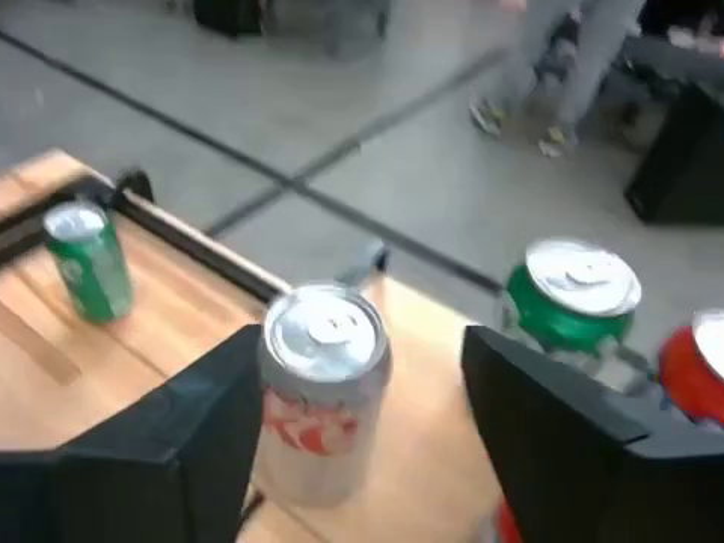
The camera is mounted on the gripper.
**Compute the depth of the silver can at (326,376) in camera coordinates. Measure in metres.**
0.20

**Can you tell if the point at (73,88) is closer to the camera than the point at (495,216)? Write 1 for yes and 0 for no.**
0

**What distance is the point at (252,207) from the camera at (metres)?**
2.01

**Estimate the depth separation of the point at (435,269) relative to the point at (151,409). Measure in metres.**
1.81

